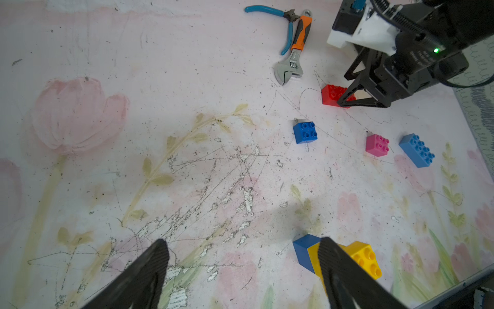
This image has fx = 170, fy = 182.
The pink brick at pixel 376,147 lies roughly 358 mm from the fingertips.
The blue square brick at pixel 304,129 lies roughly 248 mm from the fingertips.
The blue-handled pliers lie roughly 440 mm from the fingertips.
